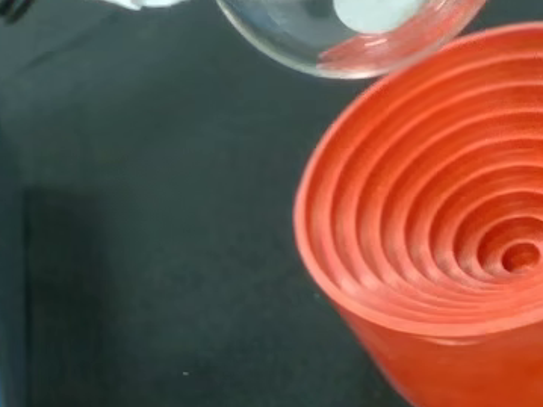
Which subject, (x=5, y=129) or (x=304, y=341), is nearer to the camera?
(x=304, y=341)

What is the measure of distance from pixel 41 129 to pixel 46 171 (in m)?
0.033

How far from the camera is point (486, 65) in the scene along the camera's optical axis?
249mm

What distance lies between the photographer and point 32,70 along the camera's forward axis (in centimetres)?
46.5

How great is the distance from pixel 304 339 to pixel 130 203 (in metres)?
0.111

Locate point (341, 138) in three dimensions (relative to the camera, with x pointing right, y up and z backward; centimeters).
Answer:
(1.9, 1.8, -25.4)

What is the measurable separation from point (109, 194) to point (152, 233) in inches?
1.48

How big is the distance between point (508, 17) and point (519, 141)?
9.5 cm

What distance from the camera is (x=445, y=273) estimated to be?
24.0 cm

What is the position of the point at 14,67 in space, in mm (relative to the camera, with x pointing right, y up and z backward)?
(-134, 71, -475)

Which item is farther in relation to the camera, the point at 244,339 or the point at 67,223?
the point at 67,223

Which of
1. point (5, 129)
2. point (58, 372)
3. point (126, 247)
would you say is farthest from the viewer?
point (5, 129)

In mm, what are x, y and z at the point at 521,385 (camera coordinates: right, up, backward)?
(55, -40, -210)

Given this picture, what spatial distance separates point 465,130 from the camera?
0.832 feet

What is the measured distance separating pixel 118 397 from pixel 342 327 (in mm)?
78

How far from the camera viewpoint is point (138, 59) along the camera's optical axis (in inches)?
16.72

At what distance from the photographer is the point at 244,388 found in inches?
10.93

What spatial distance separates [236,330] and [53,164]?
14.9cm

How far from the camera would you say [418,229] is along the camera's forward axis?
0.828ft

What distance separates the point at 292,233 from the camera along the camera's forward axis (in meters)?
0.310

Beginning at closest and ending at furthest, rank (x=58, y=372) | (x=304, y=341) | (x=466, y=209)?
1. (x=466, y=209)
2. (x=304, y=341)
3. (x=58, y=372)

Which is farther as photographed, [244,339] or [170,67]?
[170,67]

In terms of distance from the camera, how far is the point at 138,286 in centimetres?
32.7
